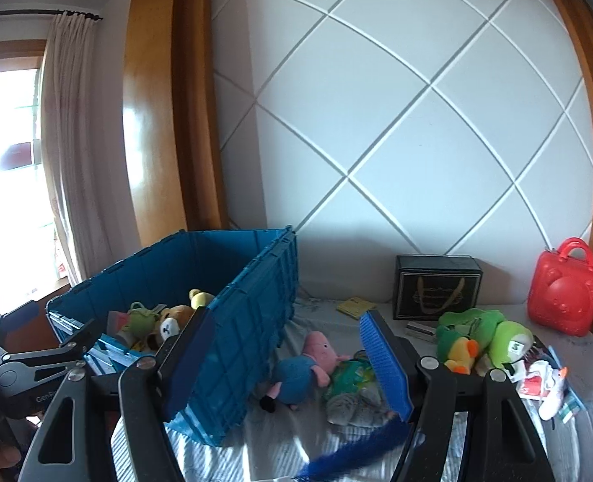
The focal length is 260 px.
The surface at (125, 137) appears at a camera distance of 84cm.
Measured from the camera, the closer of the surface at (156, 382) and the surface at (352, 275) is the surface at (156, 382).
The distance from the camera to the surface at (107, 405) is 6cm.
